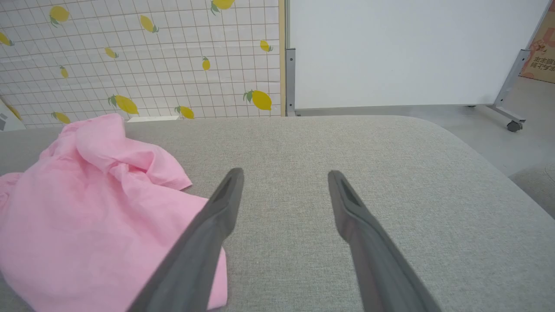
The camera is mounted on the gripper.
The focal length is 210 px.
Query: Depth to the spot at pixel (72, 219), please.
Result: That's 8.0 inches.
Query: Is the camera closer to the spot at pixel (389, 164) than to the spot at pixel (126, 63)?
Result: yes
Query: Between the spot at pixel (198, 120) and the spot at pixel (389, 164), what's the distance?
Result: It comes to 13.6 inches.
Query: What's the depth of the spot at pixel (301, 266) in this frame?
Result: Looks like 7.3 inches.
Query: Estimate how far from the lens the spot at pixel (397, 177) is.
Result: The spot at pixel (397, 177) sits about 10.8 inches away.
Query: What's the camera depth reading for the spot at pixel (350, 146)?
Result: Maybe 13.2 inches.
Query: The spot at pixel (198, 120) — depth?
Result: I'd say 16.6 inches.
Query: Taking depth into account, what's the distance between the spot at pixel (126, 63) and the spot at pixel (301, 266)?
Result: It comes to 38.8 inches.
